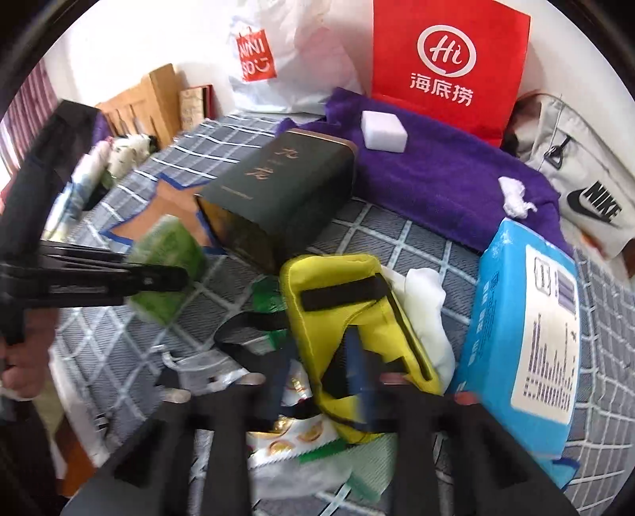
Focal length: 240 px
1. Say whether the purple towel located at [436, 174] sits closer to the lens than the yellow pouch located at [337, 301] does.
A) No B) Yes
A
2. Which is farther out, the spot at [261, 95] or the spot at [459, 382]?
A) the spot at [261, 95] B) the spot at [459, 382]
A
3. Relative to the camera, is the white cloth located at [429, 310] nearer than the spot at [264, 165]?
A) Yes B) No
A
4. Is it the case that the white block located at [383, 131] is closer to the camera than the blue wipes pack located at [523, 337]?
A) Yes B) No
B
5. Is the spot at [321, 405] further away from the camera than the spot at [429, 110]?
A) No B) Yes
A
